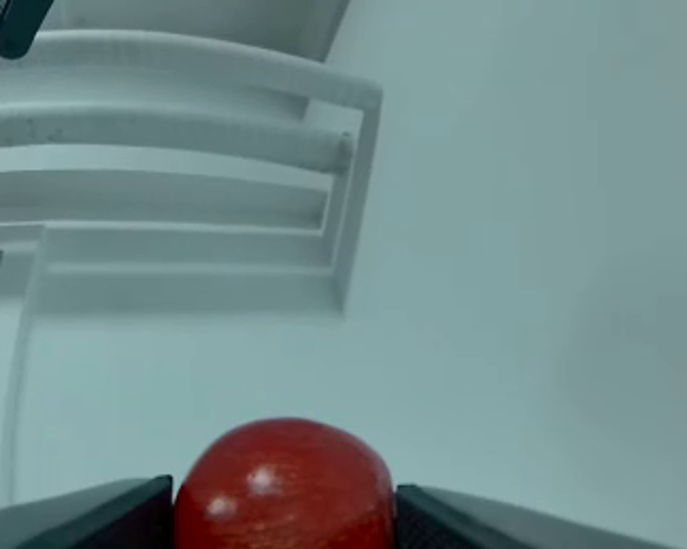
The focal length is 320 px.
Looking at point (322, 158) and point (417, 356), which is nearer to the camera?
point (417, 356)

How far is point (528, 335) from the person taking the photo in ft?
1.653

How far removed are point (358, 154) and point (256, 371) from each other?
2.422ft

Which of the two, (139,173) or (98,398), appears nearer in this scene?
(98,398)

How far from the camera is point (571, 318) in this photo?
445 millimetres

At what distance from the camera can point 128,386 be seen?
25.67 inches

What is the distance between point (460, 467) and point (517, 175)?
0.554 m

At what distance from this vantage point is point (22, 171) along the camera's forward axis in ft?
2.161

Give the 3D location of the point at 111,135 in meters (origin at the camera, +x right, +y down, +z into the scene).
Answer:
(-0.595, -0.397, 0.700)

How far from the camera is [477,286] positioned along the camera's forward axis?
61.0 centimetres

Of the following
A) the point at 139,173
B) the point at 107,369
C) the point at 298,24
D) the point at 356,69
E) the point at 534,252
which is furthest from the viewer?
the point at 298,24

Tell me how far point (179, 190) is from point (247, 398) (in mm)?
691

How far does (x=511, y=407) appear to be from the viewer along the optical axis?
50.6cm

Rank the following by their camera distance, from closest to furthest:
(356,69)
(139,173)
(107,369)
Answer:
(107,369)
(139,173)
(356,69)

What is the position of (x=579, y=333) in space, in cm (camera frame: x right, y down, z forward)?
(35.0, 7.5, 43.1)

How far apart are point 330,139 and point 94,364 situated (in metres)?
0.955

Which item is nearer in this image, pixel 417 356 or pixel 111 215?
pixel 417 356

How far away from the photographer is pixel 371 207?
957 mm

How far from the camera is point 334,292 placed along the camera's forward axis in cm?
111.5

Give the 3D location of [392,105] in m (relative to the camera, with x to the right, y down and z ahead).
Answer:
(0.147, -0.476, 0.884)

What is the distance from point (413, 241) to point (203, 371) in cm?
63.5

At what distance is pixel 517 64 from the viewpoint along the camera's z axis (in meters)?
0.533

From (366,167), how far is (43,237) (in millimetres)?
1007
